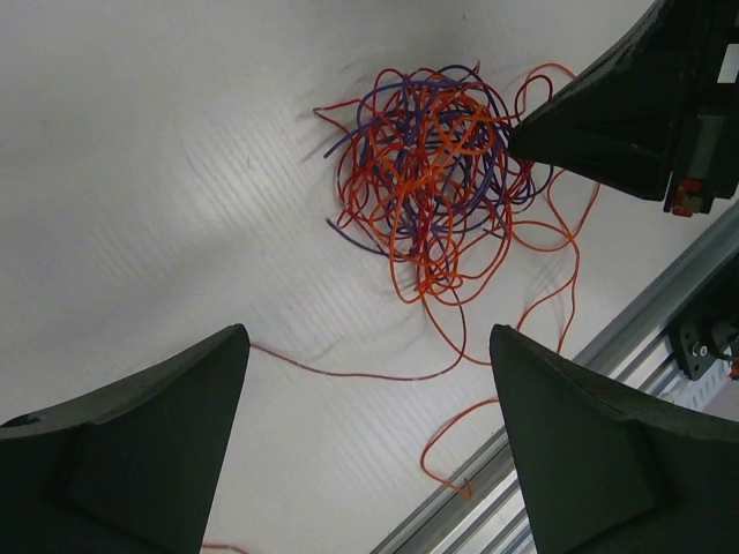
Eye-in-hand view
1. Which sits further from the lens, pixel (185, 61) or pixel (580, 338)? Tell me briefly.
My answer is pixel (580, 338).
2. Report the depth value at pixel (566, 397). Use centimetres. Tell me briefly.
The camera is 9.0 centimeters from pixel (566, 397).
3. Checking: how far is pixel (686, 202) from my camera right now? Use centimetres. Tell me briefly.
18.8 centimeters from the camera.
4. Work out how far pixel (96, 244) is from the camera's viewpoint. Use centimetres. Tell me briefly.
It's roughly 20.8 centimeters from the lens.
